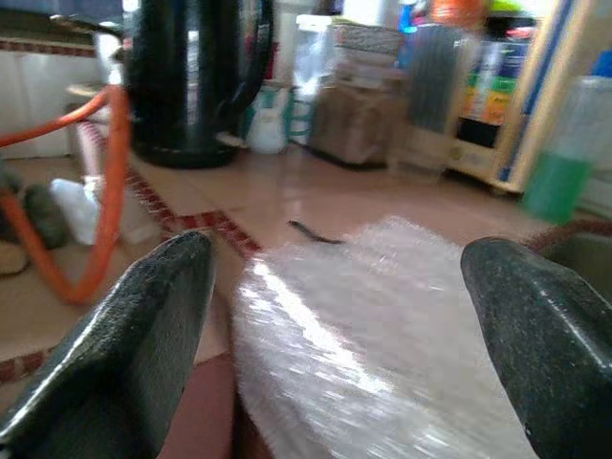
> What is the distance between the point at (194, 187) and the point at (535, 298), measured point to point, in m?
Around 0.408 m.
> What's the distance from my viewpoint to the point at (274, 39), in m?
Roughly 0.430 m from the viewpoint.
> How distant is the point at (274, 39) from the point at (276, 142), in m?
About 0.178 m apart.
> How far is the point at (535, 298) from me, looking through this camera, in m?
That's 0.070 m.
